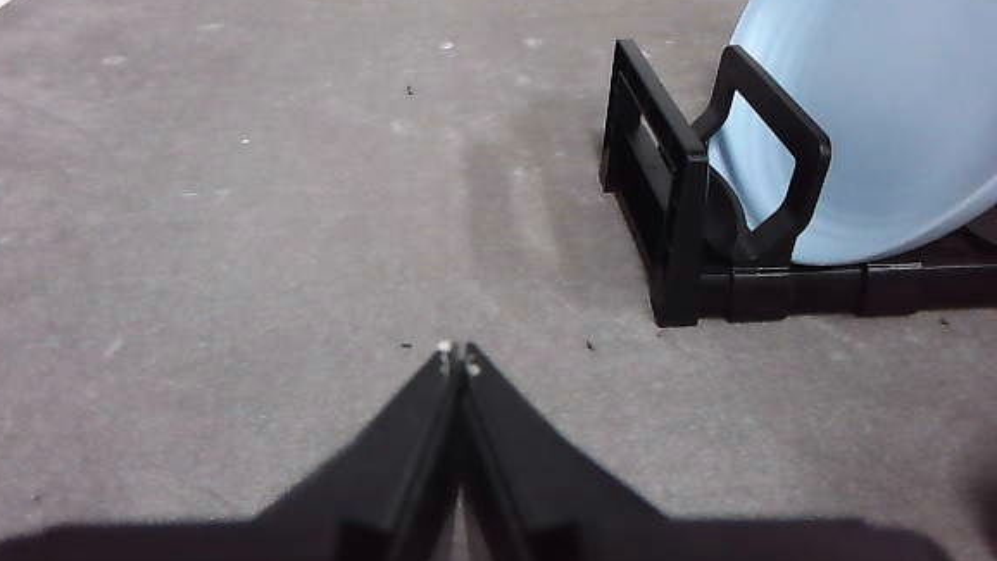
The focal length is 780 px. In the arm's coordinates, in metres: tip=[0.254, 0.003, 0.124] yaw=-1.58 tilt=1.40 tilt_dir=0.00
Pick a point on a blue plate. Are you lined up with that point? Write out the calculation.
Blue plate: pixel (877, 90)
Going straight down, the gripper lands: below the picture
Offset right in the picture: about 0.184 m
Offset up in the picture: about 0.226 m
Picture right, in the arm's axes = (cos(yaw), sin(yaw)) = (cos(-1.58), sin(-1.58)) = (-0.009, -1.000)
Picture up, in the arm's axes = (-sin(yaw), cos(yaw)) = (1.000, -0.009)
Move = offset right * picture right + offset up * picture up = 0.184 * (-0.009, -1.000) + 0.226 * (1.000, -0.009) = (0.224, -0.186) m
Target = tip + move = (0.254, 0.003) + (0.224, -0.186) = (0.478, -0.183) m
Distance to move = sqrt(0.224^2 + (-0.186)^2) = 0.291 m
Lined up (within 0.02 m)? 0.291 >= 0.02, so no
